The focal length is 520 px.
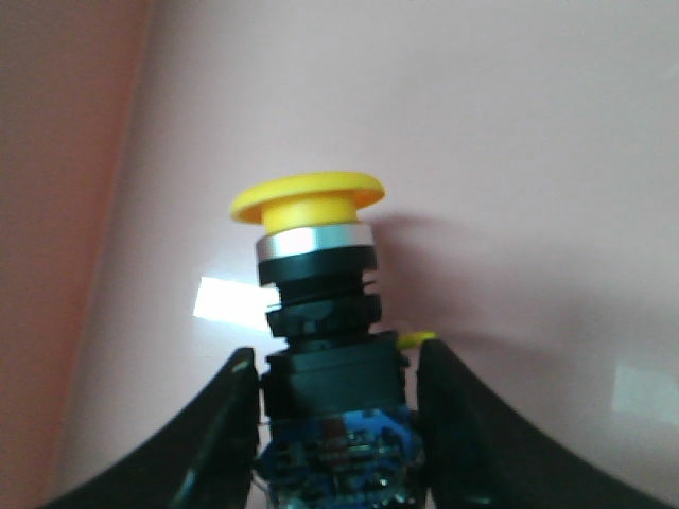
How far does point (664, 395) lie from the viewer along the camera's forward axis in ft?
0.532

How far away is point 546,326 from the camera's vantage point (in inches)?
6.58

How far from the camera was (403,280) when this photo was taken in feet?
0.566

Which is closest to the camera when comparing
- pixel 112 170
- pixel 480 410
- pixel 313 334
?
pixel 480 410

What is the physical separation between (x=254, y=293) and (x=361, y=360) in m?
0.084

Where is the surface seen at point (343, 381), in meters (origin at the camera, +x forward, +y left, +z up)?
(0.099, -0.001, -0.026)

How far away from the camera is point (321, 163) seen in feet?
0.592

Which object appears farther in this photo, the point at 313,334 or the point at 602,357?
the point at 602,357

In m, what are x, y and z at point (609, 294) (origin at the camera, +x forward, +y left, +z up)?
(0.167, -0.087, -0.016)

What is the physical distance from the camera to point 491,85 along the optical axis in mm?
178

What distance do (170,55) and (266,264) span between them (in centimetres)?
11.7

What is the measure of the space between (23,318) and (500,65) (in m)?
0.170

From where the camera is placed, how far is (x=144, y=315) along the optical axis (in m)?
0.180

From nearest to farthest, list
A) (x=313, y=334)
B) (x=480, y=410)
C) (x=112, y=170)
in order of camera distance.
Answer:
1. (x=480, y=410)
2. (x=313, y=334)
3. (x=112, y=170)

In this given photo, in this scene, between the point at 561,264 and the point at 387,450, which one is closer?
the point at 387,450

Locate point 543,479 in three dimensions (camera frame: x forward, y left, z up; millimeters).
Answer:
(65, -26, -30)

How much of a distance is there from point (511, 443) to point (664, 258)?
4.86 inches

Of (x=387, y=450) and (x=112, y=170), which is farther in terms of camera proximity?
(x=112, y=170)

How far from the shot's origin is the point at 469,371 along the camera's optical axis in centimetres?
9.9

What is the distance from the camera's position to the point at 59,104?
0.500 feet

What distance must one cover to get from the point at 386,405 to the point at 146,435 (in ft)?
0.365

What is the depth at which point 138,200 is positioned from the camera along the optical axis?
7.25 inches

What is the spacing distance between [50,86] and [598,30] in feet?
0.567
